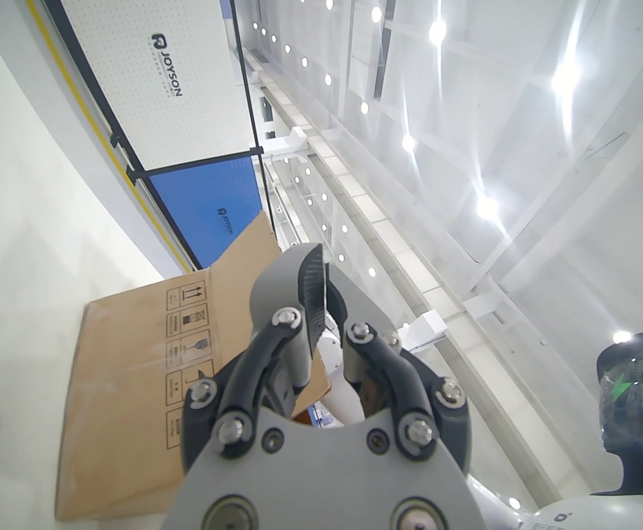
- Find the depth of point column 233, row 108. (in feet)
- Roughly 6.8 feet.
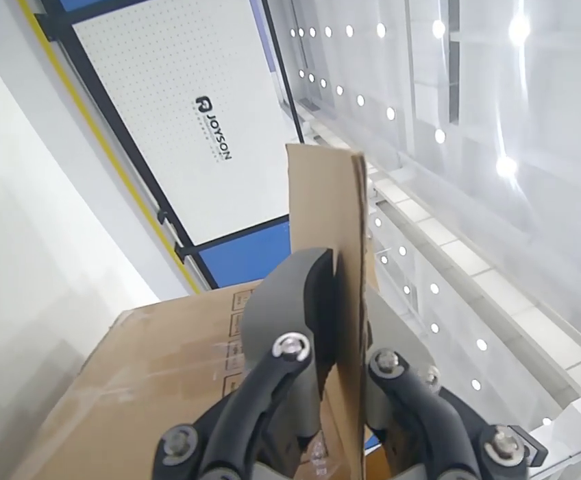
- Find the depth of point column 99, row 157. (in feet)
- Roughly 6.5 feet.
